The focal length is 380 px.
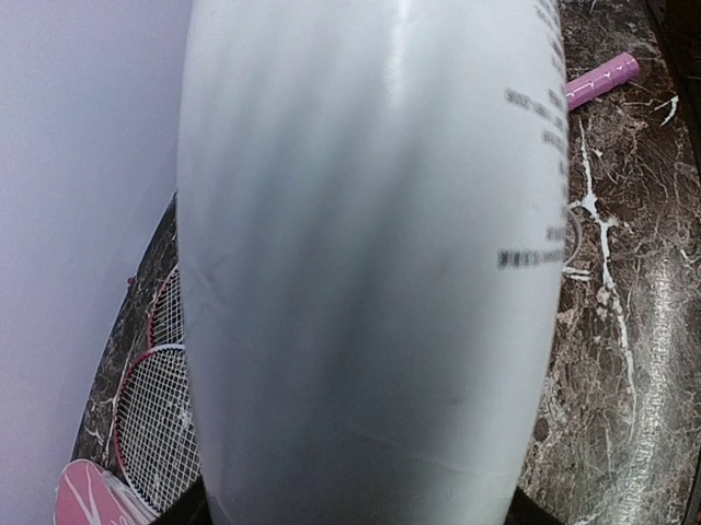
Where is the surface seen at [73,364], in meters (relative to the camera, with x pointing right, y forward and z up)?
(-0.426, 0.480, -0.161)

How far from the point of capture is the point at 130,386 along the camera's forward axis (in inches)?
16.88

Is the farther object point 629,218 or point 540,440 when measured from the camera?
point 629,218

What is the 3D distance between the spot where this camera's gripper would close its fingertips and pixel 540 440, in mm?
194

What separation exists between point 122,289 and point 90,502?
1.124 feet

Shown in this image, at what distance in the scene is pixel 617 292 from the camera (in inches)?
9.01

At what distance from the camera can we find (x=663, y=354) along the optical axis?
0.19m

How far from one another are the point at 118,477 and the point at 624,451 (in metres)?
0.54

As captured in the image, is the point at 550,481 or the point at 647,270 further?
the point at 647,270

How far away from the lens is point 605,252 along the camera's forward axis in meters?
0.24

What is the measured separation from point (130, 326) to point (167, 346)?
13.0 centimetres

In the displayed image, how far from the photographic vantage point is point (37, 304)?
42.8 centimetres

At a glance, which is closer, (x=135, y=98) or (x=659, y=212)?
(x=659, y=212)

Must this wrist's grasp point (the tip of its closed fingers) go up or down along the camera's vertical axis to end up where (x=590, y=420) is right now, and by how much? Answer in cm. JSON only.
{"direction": "down", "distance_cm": 5.3}

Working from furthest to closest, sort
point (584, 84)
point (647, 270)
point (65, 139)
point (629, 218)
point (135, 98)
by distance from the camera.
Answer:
point (135, 98)
point (65, 139)
point (584, 84)
point (629, 218)
point (647, 270)

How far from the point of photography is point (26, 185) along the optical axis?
39.7cm

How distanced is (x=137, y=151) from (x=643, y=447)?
28.66 inches

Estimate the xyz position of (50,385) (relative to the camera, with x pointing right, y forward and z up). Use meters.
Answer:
(-0.454, 0.445, -0.190)

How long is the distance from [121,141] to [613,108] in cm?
67.4

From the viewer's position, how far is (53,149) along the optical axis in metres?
0.42

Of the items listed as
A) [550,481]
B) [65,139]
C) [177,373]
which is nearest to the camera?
[550,481]

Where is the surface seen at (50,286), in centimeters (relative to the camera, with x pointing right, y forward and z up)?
(-43.4, 44.6, -3.3)

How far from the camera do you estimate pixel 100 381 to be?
47.4 cm

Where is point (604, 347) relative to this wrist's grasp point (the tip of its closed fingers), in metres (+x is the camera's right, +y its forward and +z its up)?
(0.186, 0.127, -0.006)

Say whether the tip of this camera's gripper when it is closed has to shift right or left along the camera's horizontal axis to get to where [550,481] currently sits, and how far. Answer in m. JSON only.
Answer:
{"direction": "right", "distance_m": 0.139}

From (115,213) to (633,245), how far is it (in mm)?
667

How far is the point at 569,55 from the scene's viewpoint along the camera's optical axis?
0.34 m
